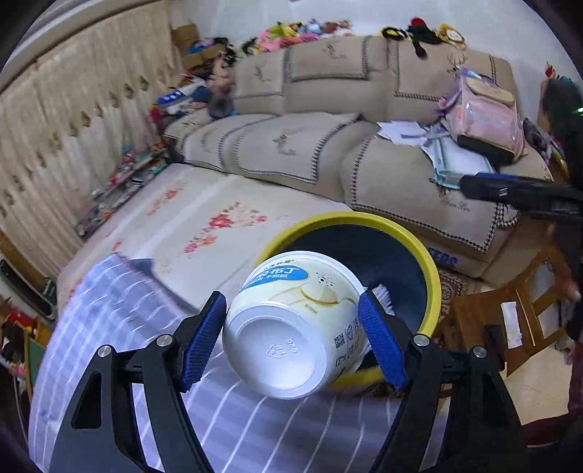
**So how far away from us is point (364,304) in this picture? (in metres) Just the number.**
0.101

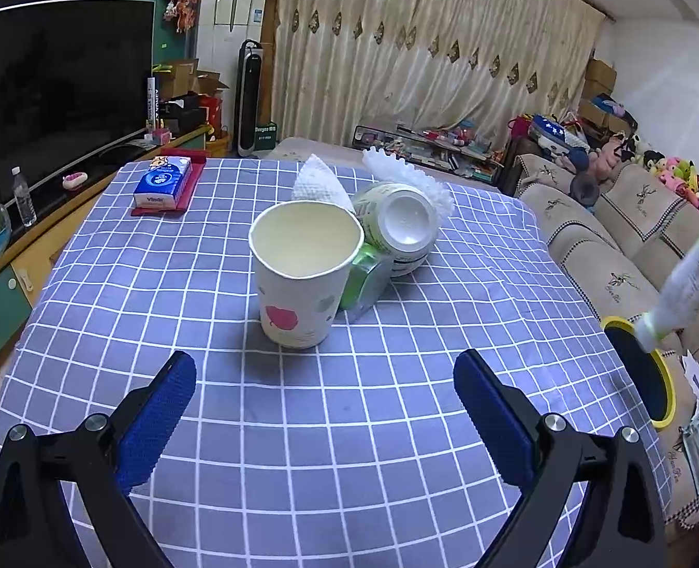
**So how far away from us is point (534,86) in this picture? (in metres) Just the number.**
2.088

